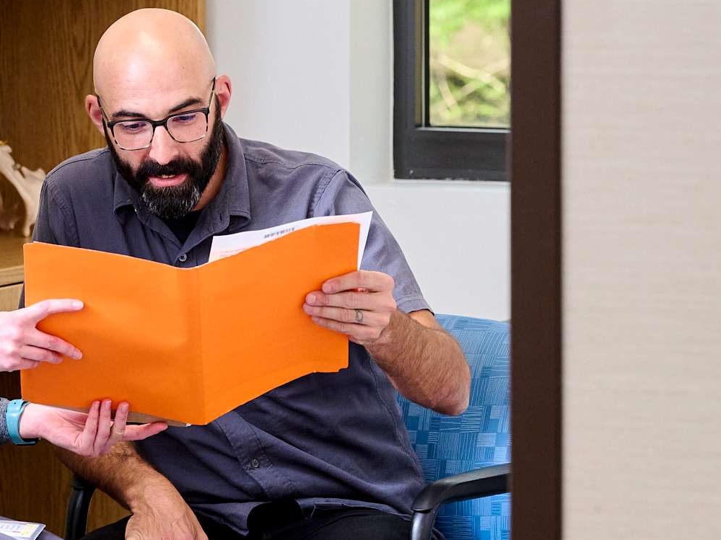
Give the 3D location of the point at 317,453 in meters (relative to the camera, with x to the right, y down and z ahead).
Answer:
(-0.06, 0.25, 5.50)

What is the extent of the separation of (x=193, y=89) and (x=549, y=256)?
2225mm

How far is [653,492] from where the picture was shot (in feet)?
11.0

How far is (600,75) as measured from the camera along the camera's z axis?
333cm

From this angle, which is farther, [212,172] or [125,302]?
[212,172]

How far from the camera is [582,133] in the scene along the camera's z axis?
3.35 m

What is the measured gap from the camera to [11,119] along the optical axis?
8042mm

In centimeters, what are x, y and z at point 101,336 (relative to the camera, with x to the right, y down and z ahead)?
(-30, 8, 461)

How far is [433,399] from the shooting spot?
5471 millimetres

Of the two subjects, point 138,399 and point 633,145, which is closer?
point 633,145

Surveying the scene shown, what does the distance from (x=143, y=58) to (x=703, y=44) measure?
90.9 inches

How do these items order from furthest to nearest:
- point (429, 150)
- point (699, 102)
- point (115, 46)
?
1. point (429, 150)
2. point (115, 46)
3. point (699, 102)

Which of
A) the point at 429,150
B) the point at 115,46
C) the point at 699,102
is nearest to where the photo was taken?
the point at 699,102

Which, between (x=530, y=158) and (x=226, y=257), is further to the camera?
(x=226, y=257)

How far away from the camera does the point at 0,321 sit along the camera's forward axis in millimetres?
4580

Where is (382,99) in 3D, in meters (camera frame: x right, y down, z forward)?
(0.04, -0.34, 8.02)

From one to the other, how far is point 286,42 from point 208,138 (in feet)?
7.73

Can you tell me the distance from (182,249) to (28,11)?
8.18 feet

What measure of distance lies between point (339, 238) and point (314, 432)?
77 cm

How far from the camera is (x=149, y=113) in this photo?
5.53 metres

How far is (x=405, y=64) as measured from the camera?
8.03 meters

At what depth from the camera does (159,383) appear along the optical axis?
463 centimetres

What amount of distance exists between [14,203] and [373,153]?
29.4 inches
